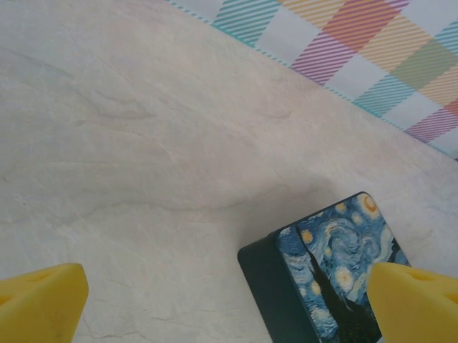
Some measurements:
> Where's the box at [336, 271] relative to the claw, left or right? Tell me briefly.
Looks like right.
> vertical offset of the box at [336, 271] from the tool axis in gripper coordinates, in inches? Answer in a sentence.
Go 5.2 inches down.
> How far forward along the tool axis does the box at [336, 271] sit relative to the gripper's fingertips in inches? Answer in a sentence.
The box at [336, 271] is 5.2 inches ahead.
